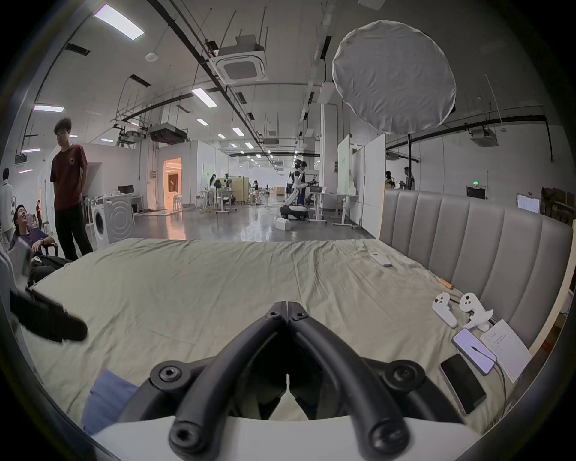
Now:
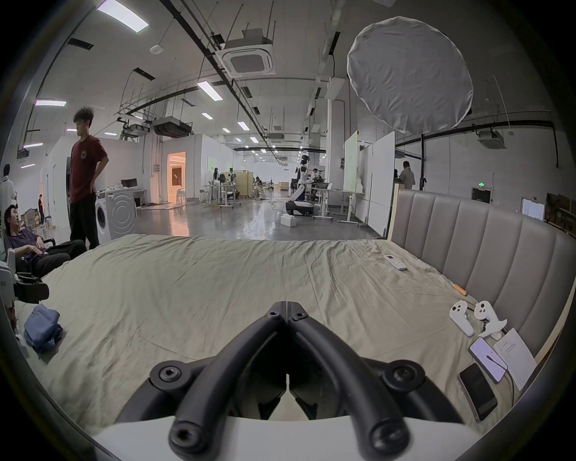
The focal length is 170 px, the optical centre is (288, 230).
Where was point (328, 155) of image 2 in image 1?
[322, 158]
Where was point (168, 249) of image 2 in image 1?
[165, 250]
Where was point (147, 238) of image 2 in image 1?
[145, 241]
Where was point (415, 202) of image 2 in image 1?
[400, 200]
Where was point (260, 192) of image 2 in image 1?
[256, 197]
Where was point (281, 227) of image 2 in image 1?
[276, 231]
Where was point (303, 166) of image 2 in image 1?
[297, 170]
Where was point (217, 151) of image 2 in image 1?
[213, 157]
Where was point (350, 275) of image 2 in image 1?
[334, 271]
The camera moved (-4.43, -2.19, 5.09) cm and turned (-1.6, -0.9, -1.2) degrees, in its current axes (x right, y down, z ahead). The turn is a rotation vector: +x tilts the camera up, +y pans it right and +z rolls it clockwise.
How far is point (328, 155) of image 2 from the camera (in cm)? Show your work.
Same point in image 1: (322, 158)
Lens distortion: too large to triangulate
Depth by eye ≈ 545.7 cm
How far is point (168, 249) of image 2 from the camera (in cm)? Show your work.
Same point in image 1: (165, 250)
Lens distortion: too large to triangulate
Depth by eye ≈ 76.9 cm
